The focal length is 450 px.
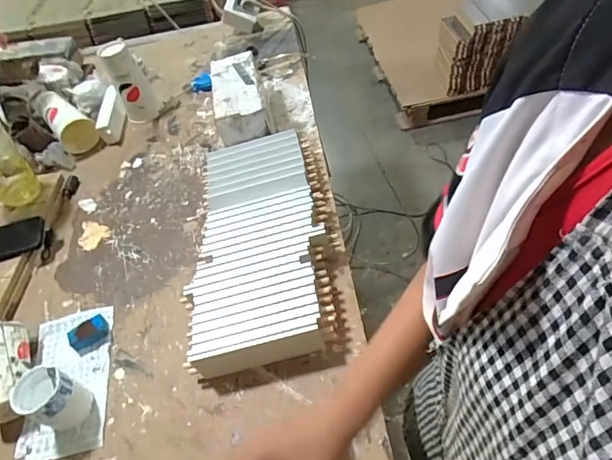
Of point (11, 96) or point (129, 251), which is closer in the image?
point (129, 251)

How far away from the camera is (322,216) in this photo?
2.477 feet

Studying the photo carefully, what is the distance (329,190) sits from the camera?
33.10 inches

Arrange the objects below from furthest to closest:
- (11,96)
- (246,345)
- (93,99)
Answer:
1. (11,96)
2. (93,99)
3. (246,345)

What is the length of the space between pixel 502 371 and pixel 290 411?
387 mm

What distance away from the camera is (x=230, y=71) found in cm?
100.3

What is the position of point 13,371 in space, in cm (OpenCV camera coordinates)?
(-42.7, 20.6, 66.1)

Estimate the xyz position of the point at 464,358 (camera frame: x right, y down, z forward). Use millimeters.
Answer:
(106, 86, 303)

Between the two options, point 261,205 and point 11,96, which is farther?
point 11,96

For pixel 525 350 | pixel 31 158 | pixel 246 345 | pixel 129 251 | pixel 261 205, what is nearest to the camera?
pixel 525 350

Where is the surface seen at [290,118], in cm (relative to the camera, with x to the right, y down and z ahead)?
(-3.5, -25.1, 102.4)

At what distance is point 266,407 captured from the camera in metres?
0.60

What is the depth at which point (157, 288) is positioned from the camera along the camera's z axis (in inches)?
31.01

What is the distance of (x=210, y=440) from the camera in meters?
0.59

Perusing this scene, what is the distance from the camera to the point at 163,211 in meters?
0.90

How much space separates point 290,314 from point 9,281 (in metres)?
0.56

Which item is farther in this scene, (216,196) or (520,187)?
(216,196)

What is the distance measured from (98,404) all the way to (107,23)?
6.500 ft

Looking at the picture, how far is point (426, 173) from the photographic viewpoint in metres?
2.04

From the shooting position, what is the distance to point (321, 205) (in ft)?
2.54

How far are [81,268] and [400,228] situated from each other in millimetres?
1310

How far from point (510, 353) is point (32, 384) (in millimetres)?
624

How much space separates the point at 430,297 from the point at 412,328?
0.04 meters
